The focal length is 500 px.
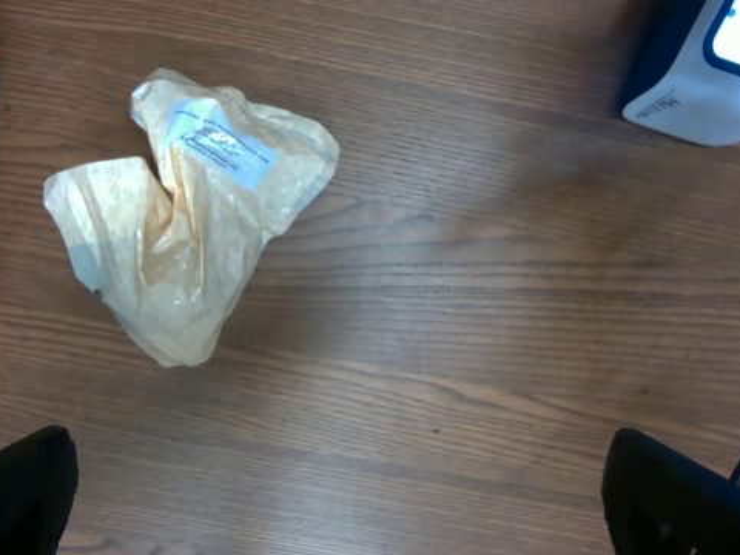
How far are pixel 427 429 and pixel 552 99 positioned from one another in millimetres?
267

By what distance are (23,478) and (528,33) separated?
16.09 inches

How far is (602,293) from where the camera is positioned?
15.74 inches

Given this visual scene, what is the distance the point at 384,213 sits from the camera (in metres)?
0.374

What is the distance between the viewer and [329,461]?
1.251 ft

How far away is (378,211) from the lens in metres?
0.373

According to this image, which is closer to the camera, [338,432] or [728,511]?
[728,511]

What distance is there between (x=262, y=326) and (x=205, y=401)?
7.1 centimetres

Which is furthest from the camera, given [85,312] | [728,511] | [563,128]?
[563,128]

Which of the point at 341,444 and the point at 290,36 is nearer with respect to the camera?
the point at 290,36

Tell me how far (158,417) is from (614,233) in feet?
1.227

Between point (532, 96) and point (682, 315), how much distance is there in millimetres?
208

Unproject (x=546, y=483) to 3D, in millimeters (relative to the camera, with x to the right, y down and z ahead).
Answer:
(139, 163, 405)

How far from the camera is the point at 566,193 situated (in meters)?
0.391

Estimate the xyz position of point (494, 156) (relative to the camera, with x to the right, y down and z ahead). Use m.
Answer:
(0.092, -0.090, 0.382)

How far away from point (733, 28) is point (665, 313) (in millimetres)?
201

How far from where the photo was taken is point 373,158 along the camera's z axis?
370mm

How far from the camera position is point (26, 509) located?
3.07 inches

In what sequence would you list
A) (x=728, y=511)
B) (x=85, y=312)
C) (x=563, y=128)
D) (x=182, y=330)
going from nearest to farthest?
(x=728, y=511) < (x=182, y=330) < (x=85, y=312) < (x=563, y=128)

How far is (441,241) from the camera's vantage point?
381 millimetres

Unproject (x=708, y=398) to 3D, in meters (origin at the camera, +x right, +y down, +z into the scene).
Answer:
(0.270, 0.097, 0.417)

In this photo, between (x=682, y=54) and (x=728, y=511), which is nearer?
(x=728, y=511)

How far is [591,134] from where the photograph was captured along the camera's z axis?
390 millimetres
